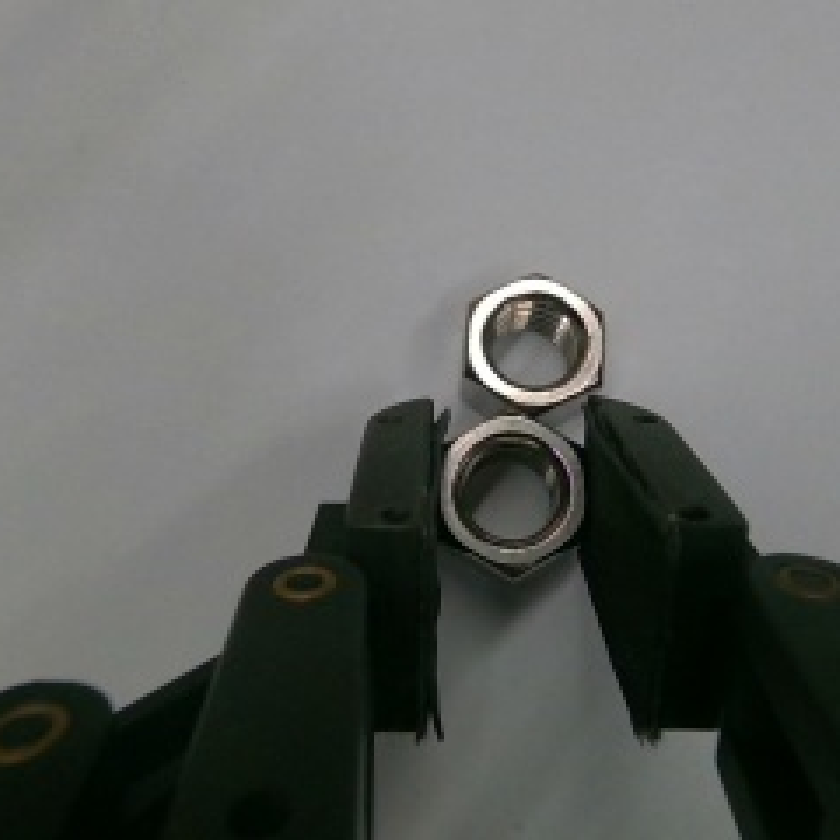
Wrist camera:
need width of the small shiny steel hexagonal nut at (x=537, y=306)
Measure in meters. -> about 0.017 m
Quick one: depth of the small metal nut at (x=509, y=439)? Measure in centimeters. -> about 9.7 cm
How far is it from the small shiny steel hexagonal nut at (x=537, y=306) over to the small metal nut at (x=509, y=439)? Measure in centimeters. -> about 3.1 cm
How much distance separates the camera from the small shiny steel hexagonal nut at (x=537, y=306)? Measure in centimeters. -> about 11.9 cm
